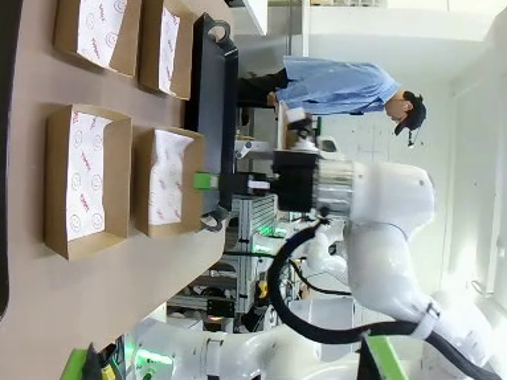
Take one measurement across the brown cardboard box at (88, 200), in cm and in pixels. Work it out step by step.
Real size ~ 15.7 cm
Edges: (88, 105), (88, 254)
Apparent size = 254 - 105 = 149 px
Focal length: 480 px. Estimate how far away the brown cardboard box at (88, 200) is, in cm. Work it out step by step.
Depth = focal length * real size / apparent size = 480 * 15.7 / 149 = 50.6 cm
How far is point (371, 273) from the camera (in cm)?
63.5
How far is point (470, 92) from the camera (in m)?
4.623
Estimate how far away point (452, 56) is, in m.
4.366
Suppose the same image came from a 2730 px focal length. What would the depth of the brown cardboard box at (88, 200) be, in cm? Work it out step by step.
Depth = focal length * real size / apparent size = 2730 * 15.7 / 149 = 287.7 cm
